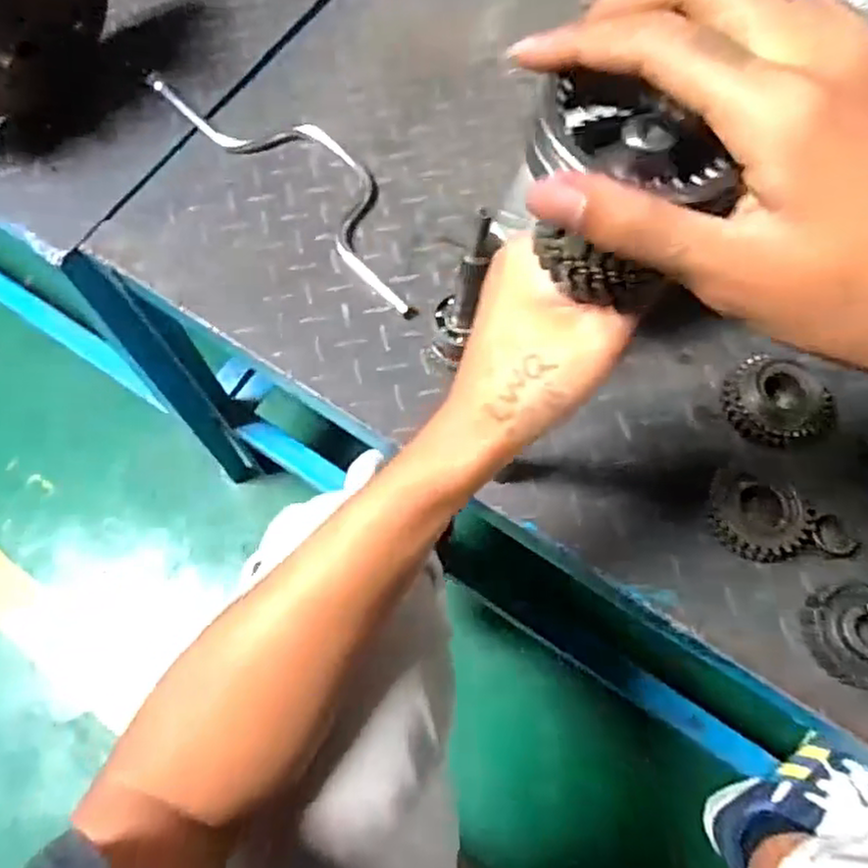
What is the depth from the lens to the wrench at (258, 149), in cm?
65.8
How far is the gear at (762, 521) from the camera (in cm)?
49.2
